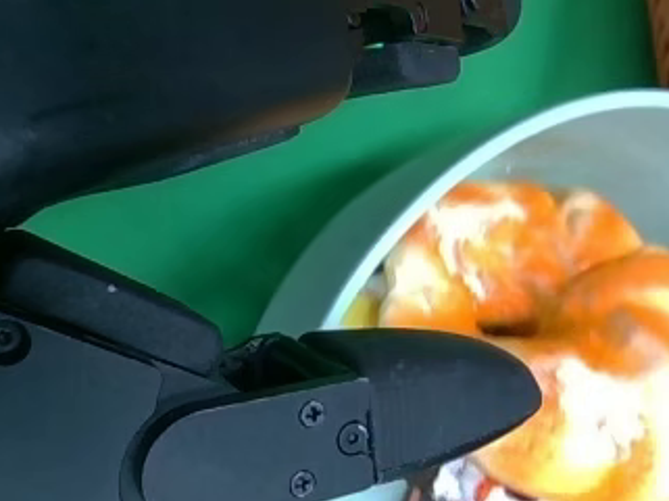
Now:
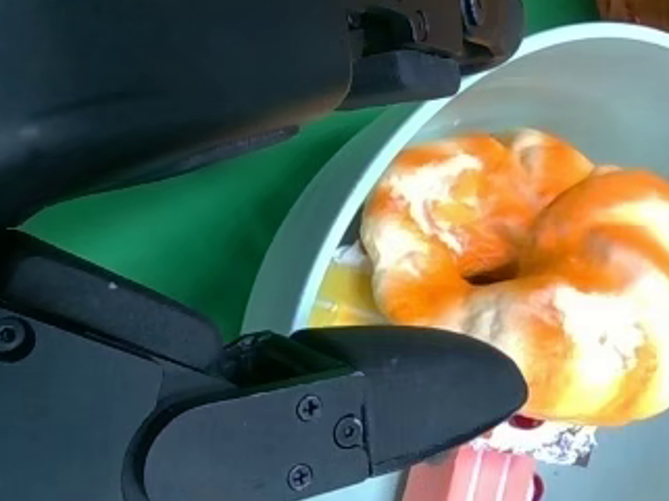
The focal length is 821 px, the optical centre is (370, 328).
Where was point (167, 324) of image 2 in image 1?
on the gripper
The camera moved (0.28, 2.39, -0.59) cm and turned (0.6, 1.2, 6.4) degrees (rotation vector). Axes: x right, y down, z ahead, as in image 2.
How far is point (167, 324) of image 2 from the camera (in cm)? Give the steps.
In image 1: it moves with the camera, so can't triangulate
Estimated depth: about 11.3 cm
